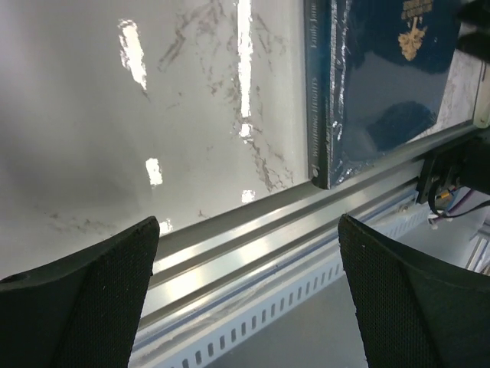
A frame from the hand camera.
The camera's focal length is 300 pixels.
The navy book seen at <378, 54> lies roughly fourteen centimetres from the fingertips.
